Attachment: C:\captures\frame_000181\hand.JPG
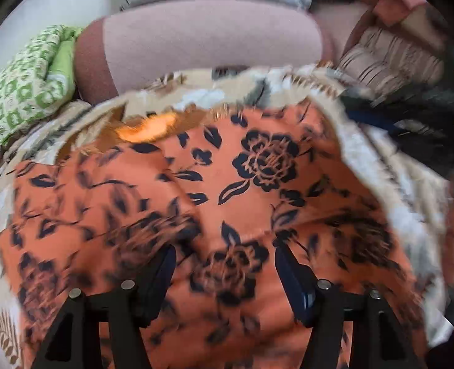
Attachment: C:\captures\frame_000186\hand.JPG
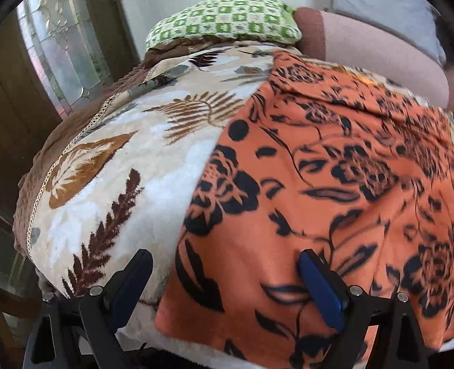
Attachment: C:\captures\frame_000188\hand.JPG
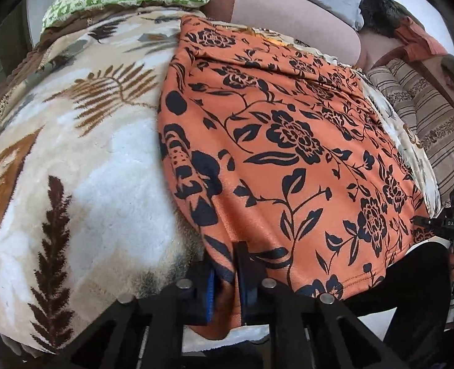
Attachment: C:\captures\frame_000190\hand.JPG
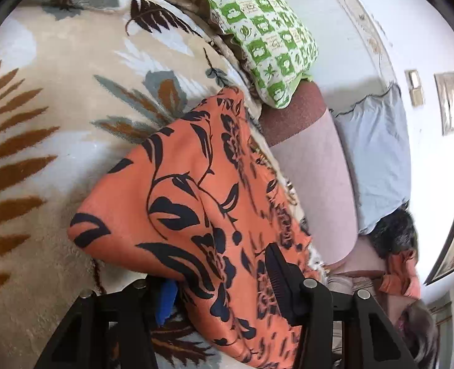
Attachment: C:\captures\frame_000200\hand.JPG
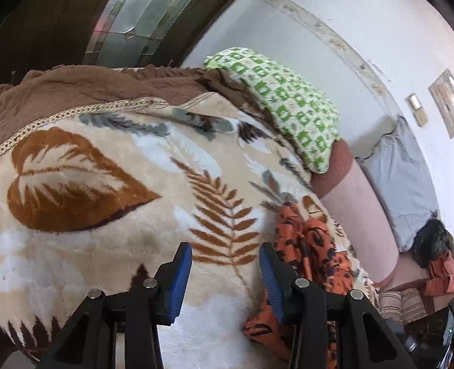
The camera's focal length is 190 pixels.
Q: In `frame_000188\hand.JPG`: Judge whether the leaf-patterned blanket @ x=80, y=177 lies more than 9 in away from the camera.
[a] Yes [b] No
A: [b]
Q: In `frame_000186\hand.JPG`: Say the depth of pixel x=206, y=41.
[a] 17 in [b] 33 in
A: [a]
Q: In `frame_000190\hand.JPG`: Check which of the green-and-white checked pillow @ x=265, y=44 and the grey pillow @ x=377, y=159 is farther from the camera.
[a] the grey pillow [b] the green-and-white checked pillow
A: [a]
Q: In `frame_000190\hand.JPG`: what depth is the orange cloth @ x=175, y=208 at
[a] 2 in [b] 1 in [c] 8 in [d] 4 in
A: [d]
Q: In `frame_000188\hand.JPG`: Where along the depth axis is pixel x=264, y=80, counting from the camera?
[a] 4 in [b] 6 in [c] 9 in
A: [c]
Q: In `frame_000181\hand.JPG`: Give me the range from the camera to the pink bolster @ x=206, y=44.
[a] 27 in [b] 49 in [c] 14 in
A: [c]
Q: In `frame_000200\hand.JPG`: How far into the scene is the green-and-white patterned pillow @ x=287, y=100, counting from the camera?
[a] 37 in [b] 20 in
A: [b]
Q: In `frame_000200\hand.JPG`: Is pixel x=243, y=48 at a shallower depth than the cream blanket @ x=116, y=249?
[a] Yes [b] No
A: [b]
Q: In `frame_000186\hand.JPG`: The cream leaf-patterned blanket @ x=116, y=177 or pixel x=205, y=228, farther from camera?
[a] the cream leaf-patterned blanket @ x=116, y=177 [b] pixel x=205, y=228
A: [a]
